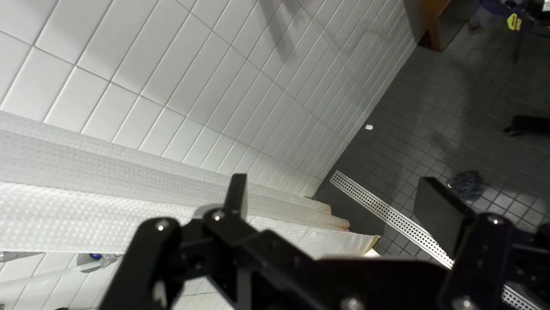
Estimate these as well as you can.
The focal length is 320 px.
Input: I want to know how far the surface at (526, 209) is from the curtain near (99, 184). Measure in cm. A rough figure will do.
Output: around 149 cm
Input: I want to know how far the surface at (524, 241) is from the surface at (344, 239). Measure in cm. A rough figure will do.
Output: around 114 cm
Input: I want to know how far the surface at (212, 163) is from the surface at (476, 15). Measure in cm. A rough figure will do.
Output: around 146 cm
